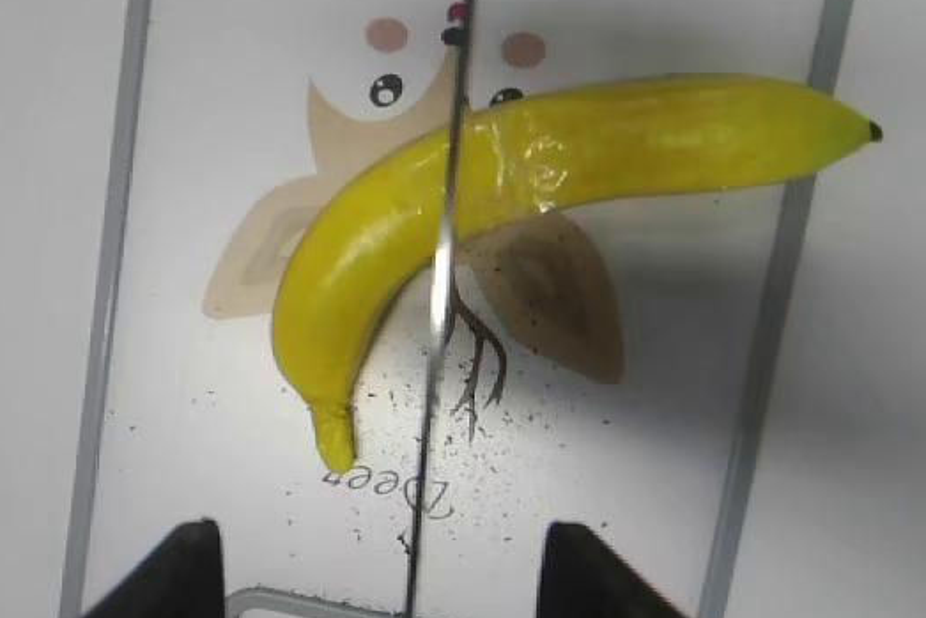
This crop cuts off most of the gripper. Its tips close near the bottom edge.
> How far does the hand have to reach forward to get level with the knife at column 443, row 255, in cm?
around 16.2 centimetres
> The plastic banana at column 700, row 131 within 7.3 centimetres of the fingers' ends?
no
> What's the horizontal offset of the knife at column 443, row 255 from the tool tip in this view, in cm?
right 2.1 centimetres
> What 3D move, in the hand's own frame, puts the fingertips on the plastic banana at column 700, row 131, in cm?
right 8.7 centimetres, up 4.7 centimetres and forward 14.1 centimetres
